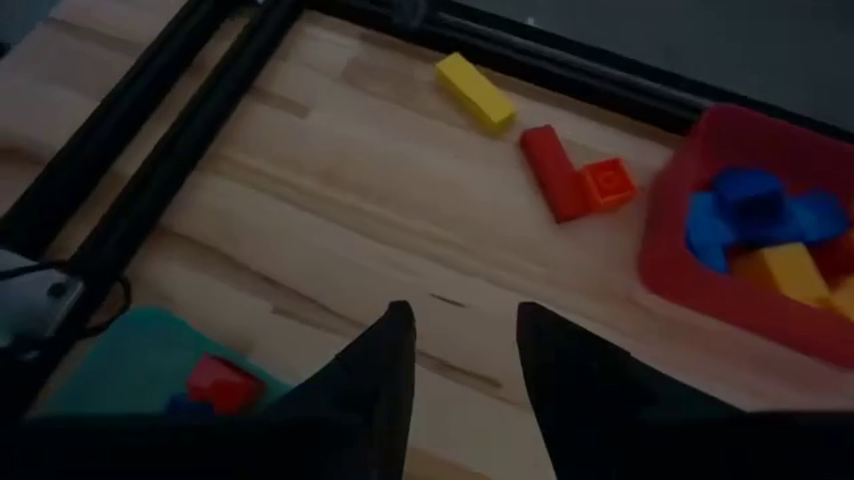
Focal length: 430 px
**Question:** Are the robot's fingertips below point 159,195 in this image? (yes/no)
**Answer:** Yes.

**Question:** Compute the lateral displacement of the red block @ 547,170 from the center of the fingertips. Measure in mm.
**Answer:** Looks like 76 millimeters right.

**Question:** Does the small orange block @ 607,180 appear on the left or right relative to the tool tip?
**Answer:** The answer is right.

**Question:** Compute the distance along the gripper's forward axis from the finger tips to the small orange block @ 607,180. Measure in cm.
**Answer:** Close to 21.6 centimeters.

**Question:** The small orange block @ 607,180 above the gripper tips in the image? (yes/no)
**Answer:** Yes.

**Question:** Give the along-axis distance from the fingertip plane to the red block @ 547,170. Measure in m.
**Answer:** Approximately 0.221 meters.

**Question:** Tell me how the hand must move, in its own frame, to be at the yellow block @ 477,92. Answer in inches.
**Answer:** Move 1.0 inches right, 2.0 inches up and 10.4 inches forward.

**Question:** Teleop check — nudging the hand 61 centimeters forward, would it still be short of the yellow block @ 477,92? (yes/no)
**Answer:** no

